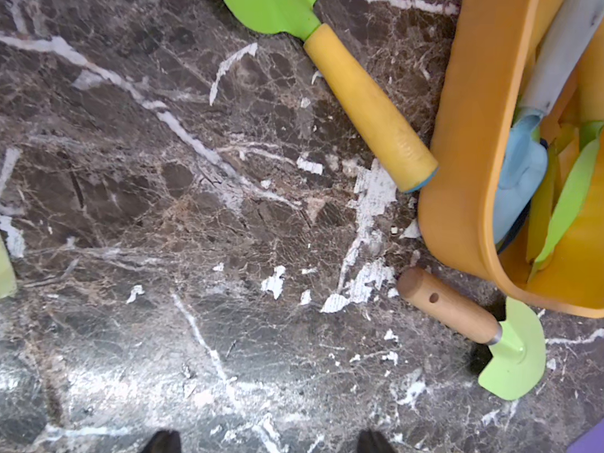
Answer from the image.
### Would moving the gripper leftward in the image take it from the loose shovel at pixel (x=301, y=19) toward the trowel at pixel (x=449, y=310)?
no

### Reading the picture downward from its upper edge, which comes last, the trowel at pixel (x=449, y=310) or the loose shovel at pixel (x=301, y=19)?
the trowel

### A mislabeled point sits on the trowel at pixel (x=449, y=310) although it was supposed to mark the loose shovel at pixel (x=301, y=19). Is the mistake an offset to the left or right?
right

